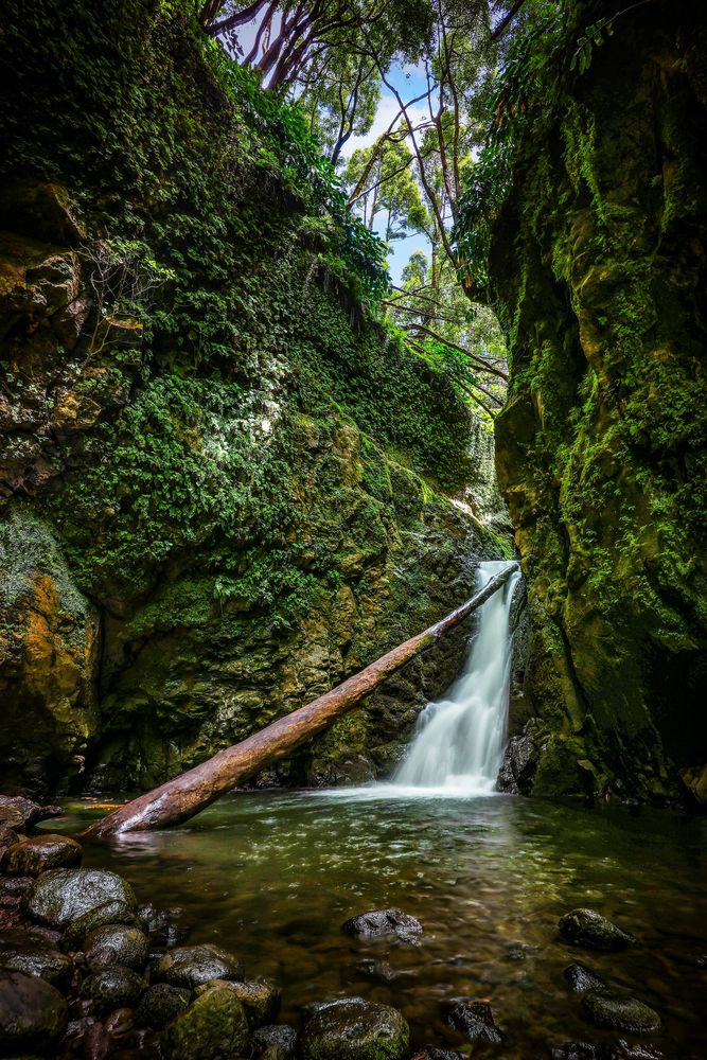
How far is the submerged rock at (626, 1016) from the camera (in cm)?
184.5
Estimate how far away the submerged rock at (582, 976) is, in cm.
208.4
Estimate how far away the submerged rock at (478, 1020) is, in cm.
185.4
